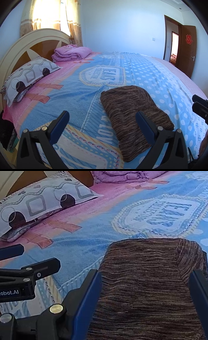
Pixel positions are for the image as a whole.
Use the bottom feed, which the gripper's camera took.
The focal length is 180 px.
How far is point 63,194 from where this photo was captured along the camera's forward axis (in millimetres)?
827

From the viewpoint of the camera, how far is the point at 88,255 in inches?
18.26

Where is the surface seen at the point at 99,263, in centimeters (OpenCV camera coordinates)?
(-1.0, 1.9, 42.7)

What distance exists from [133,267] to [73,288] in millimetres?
141

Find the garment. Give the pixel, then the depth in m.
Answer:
[150, 300], 0.257 m

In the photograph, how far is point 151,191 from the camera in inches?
30.77

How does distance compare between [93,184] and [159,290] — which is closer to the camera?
[159,290]

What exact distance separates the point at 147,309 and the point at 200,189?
0.663 metres

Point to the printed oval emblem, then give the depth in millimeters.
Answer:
[160,214], 572 millimeters

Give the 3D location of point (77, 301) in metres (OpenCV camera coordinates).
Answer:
(-0.014, 0.024, 0.093)

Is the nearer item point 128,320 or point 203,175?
point 128,320

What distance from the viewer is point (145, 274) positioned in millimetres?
295

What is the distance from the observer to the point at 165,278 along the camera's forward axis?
0.279m

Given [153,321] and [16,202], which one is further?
[16,202]

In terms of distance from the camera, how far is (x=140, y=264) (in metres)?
0.314

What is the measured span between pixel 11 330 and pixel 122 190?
91.4 cm

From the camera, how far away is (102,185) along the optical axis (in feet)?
3.806

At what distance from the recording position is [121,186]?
1031mm

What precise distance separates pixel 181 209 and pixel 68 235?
382mm
